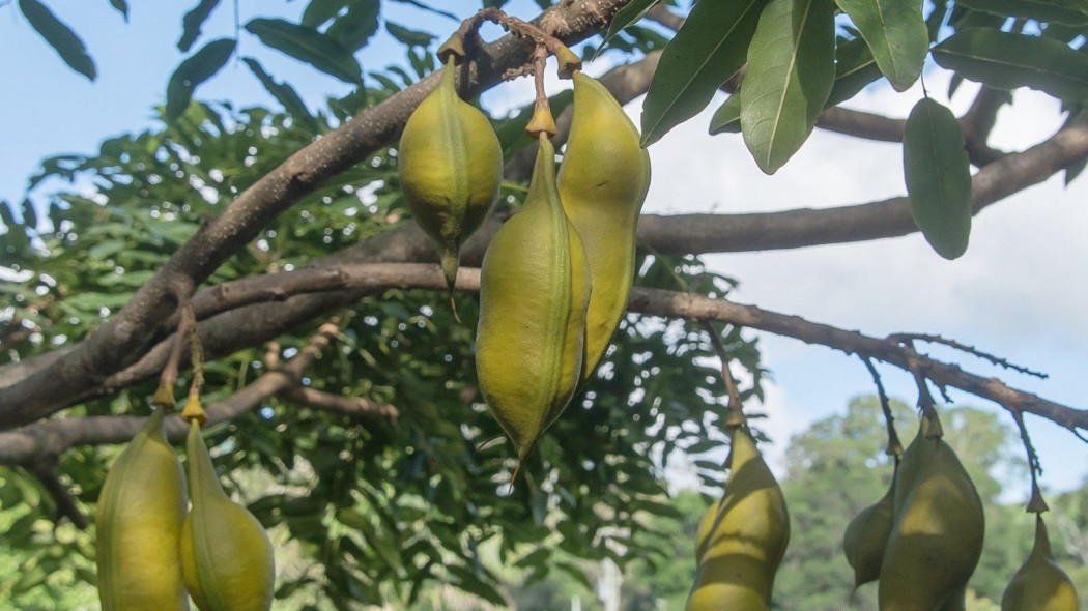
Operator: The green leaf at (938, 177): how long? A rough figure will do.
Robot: About 9cm, I think.
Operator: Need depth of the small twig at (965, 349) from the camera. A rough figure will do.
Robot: Depth: 87cm.
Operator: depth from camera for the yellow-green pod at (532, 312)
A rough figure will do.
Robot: Its depth is about 66cm.
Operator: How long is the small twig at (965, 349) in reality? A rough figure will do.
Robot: About 10cm.
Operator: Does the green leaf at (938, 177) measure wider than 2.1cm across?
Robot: yep
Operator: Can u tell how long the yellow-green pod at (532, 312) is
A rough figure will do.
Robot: I'd put the yellow-green pod at (532, 312) at 14cm.
